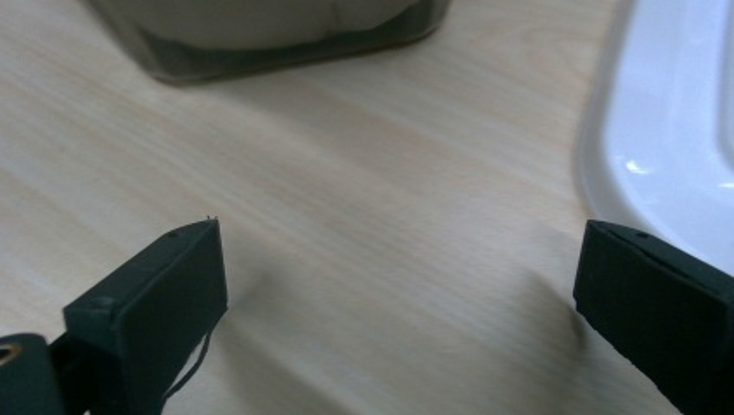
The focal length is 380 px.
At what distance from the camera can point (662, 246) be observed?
0.230 feet

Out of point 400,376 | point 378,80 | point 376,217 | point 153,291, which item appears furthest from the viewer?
point 378,80

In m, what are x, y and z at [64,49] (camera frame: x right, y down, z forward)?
(-0.117, -0.061, 0.145)

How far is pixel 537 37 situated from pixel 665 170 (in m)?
0.075

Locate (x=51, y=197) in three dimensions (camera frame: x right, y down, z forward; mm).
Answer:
(-97, -3, 115)

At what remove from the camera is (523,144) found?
12.4 cm

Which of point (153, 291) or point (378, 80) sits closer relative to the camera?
point (153, 291)

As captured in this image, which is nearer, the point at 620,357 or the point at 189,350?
the point at 189,350

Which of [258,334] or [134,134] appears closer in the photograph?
[258,334]

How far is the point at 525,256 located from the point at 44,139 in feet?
0.520

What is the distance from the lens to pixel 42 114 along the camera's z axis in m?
0.130

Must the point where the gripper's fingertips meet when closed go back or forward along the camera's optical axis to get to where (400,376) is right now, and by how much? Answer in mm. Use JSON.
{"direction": "back", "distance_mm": 20}

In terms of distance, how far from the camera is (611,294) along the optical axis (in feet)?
0.246

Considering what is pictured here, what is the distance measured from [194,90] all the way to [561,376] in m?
0.145

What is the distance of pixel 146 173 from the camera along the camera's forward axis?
0.119 m

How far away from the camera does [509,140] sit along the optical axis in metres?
0.125

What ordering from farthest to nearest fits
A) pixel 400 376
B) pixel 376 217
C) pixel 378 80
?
pixel 378 80, pixel 376 217, pixel 400 376

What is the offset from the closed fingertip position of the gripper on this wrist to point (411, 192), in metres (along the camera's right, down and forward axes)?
(0.005, -0.011, 0.003)

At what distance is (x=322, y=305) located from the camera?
0.100m

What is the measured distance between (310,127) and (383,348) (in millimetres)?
75

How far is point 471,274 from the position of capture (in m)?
0.104

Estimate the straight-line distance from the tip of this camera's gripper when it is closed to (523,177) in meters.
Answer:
0.044

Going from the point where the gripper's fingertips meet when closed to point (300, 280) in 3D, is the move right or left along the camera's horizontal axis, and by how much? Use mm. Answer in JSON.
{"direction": "left", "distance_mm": 27}

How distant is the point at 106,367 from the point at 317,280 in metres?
0.055

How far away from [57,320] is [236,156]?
65 millimetres

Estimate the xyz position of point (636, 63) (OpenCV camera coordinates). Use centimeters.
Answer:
(9.0, -4.8, 12.4)

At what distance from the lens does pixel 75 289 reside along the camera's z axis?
10.1 cm
